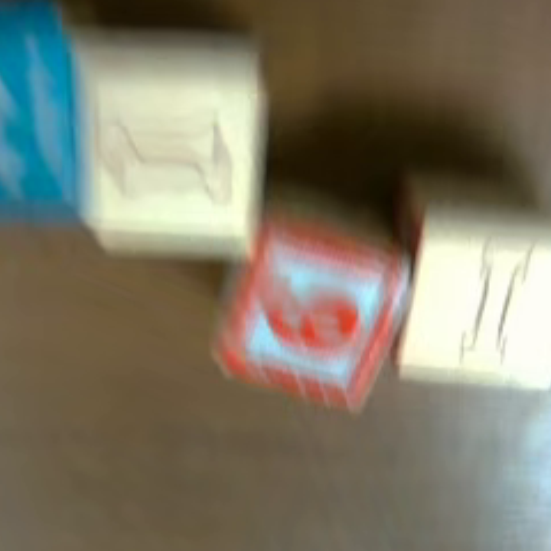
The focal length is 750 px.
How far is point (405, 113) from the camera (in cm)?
16.2
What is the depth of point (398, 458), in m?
0.201
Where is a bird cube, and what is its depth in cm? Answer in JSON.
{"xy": [171, 83], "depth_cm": 13.3}
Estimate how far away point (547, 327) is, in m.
0.150
